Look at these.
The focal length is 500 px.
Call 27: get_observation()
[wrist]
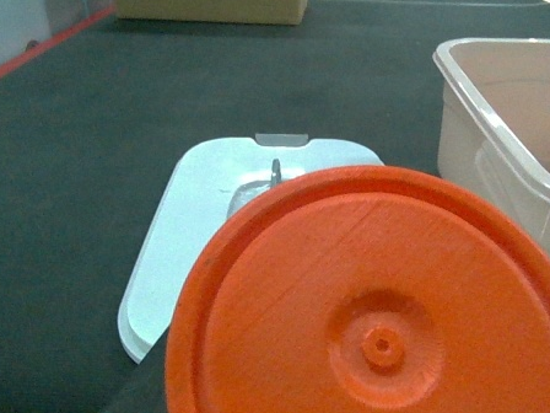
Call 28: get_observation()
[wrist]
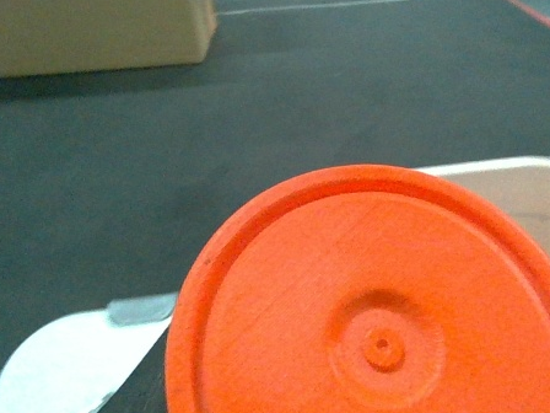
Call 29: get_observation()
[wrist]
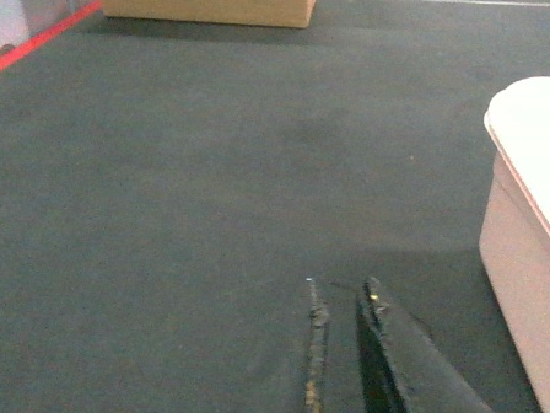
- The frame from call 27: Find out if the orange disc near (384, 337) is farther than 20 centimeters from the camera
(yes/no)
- no
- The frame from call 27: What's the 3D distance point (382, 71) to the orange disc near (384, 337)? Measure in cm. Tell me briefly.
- The segment joining point (382, 71) and the orange disc near (384, 337) has a length of 89.4 centimeters.
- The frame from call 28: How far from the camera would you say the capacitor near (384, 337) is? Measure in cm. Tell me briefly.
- Measured from the camera, the capacitor near (384, 337) is 6.4 centimeters away.
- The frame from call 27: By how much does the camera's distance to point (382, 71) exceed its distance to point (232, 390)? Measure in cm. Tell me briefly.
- The front-to-back separation from point (232, 390) back to point (382, 71) is 83.6 centimeters.
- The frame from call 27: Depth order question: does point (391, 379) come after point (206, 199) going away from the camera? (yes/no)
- no
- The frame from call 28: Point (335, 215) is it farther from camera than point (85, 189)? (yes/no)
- no
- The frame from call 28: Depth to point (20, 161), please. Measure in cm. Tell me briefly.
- The estimated depth of point (20, 161) from the camera is 77.3 centimeters.
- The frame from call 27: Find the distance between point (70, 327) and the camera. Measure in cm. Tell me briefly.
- The range from the camera to point (70, 327) is 38.6 centimeters.
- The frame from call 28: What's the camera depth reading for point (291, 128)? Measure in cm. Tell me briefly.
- The distance from the camera to point (291, 128) is 78.4 centimeters.
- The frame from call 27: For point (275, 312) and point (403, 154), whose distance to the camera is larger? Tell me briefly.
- Depth comparison of point (275, 312) and point (403, 154): the farther is point (403, 154).
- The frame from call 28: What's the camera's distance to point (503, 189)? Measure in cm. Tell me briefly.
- The range from the camera to point (503, 189) is 37.3 centimeters.
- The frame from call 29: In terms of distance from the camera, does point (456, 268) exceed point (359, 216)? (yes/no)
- no
